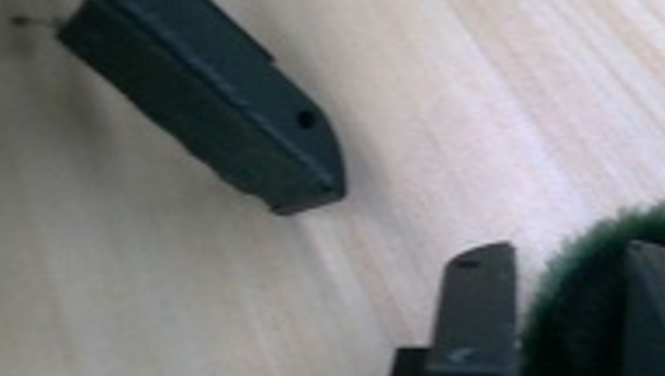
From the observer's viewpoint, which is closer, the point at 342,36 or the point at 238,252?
the point at 238,252

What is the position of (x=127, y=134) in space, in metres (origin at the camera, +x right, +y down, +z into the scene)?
(-0.035, -0.009, 0.145)

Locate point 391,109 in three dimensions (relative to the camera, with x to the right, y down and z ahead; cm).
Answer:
(1.1, -1.4, 13.9)

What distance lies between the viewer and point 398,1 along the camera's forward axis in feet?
0.50

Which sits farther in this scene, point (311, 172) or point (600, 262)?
point (311, 172)

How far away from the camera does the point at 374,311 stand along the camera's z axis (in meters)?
0.12

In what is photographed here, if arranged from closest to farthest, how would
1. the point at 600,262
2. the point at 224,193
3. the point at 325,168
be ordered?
1. the point at 600,262
2. the point at 325,168
3. the point at 224,193

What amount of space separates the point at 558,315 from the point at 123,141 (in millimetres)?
88

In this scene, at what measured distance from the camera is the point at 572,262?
88 mm

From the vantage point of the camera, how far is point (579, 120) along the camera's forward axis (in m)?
0.13

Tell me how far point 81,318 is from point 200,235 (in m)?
0.02

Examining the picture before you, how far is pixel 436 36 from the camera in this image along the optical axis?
147mm

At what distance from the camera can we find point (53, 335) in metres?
0.12

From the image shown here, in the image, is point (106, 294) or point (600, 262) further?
point (106, 294)

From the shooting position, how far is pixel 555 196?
12.4cm

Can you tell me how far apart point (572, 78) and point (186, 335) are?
0.264 feet

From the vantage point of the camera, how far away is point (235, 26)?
11.0cm

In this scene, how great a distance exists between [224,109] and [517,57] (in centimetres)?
6.0

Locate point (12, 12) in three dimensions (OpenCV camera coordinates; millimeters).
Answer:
(-60, -34, 166)

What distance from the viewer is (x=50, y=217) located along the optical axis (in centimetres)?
13.8

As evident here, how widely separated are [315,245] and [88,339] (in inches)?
1.45

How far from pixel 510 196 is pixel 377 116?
2.9 centimetres

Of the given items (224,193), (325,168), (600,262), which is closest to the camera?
(600,262)
